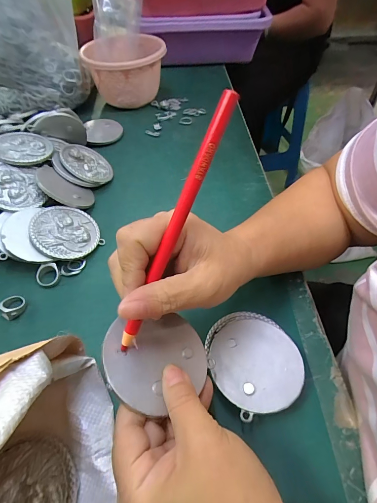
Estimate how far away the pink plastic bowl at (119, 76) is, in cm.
53.6
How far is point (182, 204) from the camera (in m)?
0.175
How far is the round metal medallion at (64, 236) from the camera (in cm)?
34.5
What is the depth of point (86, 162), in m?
0.413
